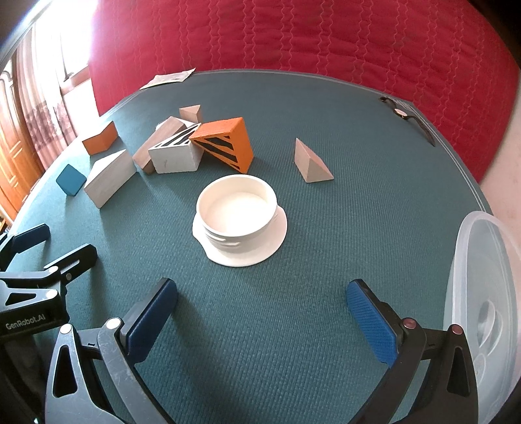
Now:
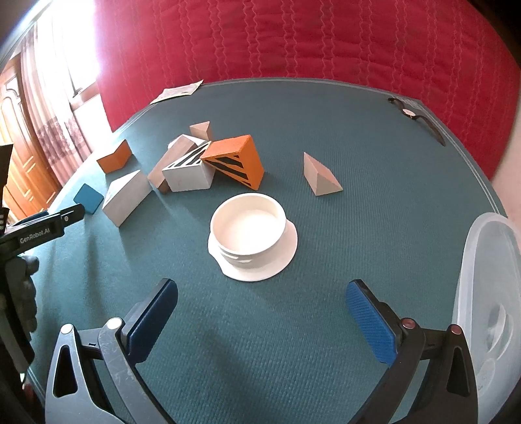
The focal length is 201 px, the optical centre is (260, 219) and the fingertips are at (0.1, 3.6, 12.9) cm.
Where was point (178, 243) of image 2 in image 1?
[161, 225]
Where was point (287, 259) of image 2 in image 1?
[276, 244]
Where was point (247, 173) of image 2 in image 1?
[236, 156]
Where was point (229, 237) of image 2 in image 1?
[215, 219]
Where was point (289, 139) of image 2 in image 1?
[280, 128]
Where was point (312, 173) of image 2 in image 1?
[304, 159]
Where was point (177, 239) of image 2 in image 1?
[160, 221]
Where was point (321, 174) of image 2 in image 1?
[313, 159]
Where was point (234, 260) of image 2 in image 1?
[220, 243]
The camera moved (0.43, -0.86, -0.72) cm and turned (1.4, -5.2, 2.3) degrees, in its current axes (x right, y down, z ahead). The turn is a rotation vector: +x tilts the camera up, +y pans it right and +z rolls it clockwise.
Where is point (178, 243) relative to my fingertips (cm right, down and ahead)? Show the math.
Same point in image 1: (161, 225)
Lens distortion: too large to triangulate
Depth ~ 15.1 cm
Right of the camera ~ -6.6 cm
Down from the camera ~ 1.9 cm
From the fingertips = (right, down, depth) - fingertips = (-6.6, 1.9, 15.1) - (0.1, 3.6, 12.9) = (-6.7, -1.7, 2.2) cm
Is that point where the fingertips would close? no
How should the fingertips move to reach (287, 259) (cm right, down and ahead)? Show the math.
Same point in image 1: (276, 244)
Lens distortion: small
With the camera's turn undone = (276, 244) rotated by (-1.4, 5.2, -2.3) degrees = (296, 248)
Disparity in y = 248 - 259 = -11 px
Pixels from centre = 248 - 219 = 29 px
Depth = (focal length * move down - pixels from centre * move ahead) / disparity = (201 * (-0.86) - 29 * (-0.72)) / (-11) = (-172.86 - (-20.88)) / (-11) = -151.98 / (-11) = 13.8 cm
Right of the camera = (x - centre x) * depth / focal length = (287 - 260) * 13.8 / 201 = 1.9 cm
Down from the camera = (y - centre y) * depth / focal length = (259 - 219) * 13.8 / 201 = 2.7 cm
From the fingertips = (right, down, depth) - fingertips = (1.9, 2.7, 13.8) - (0.1, 3.6, 12.9) = (1.8, -0.9, 0.9) cm
Is that point where the fingertips would close? maybe
